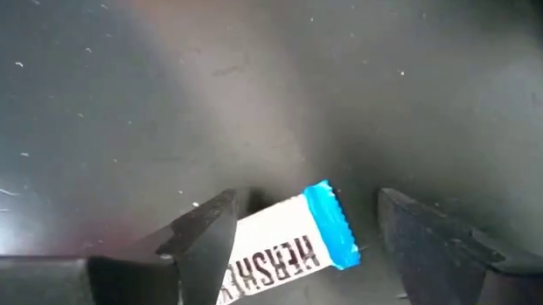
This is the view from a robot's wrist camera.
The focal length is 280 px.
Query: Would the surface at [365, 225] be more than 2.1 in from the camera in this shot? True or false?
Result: True.
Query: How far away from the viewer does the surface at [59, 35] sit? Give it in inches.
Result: Approx. 5.2 in.
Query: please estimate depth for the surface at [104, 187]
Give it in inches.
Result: Approx. 4.9 in.
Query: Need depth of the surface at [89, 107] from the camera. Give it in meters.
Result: Approx. 0.128 m.
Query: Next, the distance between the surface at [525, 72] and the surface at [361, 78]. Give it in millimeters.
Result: Approx. 52 mm.
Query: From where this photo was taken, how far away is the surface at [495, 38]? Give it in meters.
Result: Approx. 0.094 m.
